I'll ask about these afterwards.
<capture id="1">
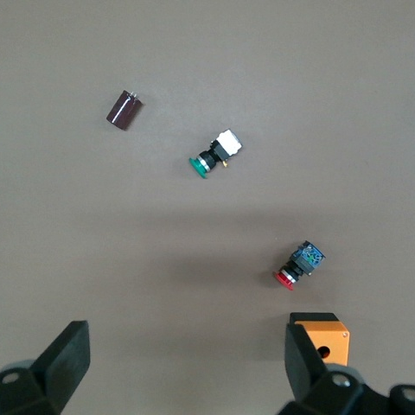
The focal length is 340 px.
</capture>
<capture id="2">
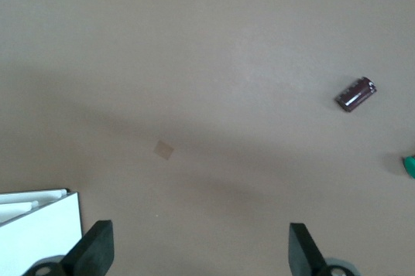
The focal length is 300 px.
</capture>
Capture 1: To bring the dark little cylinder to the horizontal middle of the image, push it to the right.
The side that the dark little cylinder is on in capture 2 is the right.
